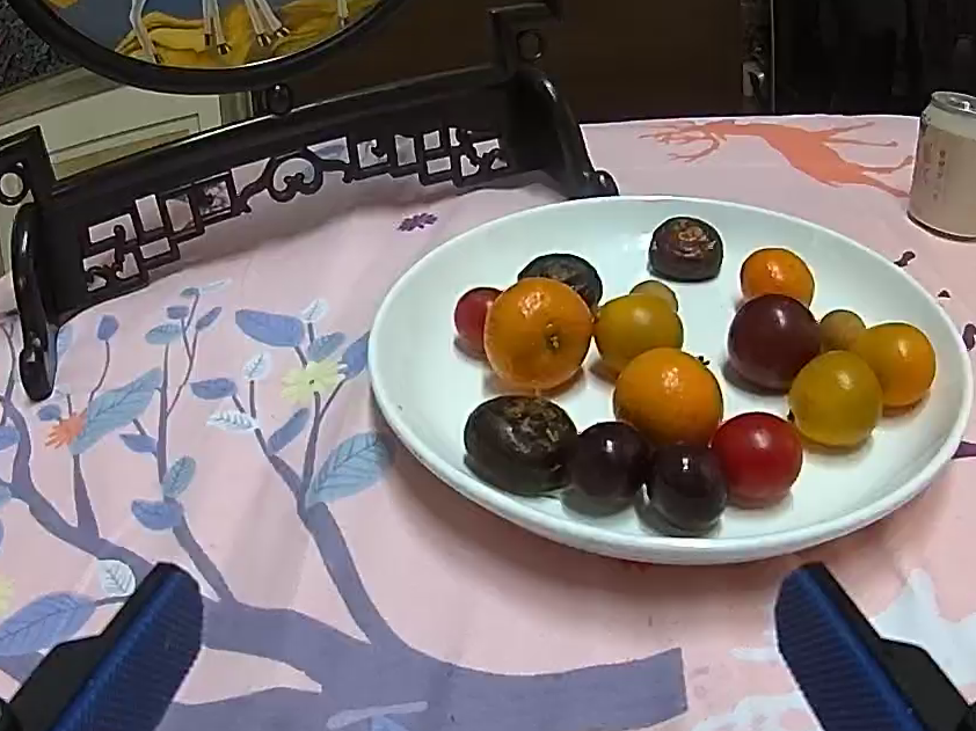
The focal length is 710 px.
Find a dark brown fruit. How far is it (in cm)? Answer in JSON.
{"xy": [521, 441], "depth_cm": 24.1}
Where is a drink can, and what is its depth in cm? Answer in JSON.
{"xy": [959, 165], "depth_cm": 37.5}
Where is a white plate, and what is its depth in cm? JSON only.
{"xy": [424, 385], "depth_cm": 29.4}
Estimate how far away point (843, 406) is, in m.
0.239
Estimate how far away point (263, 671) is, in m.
0.205
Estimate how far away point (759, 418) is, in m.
0.231
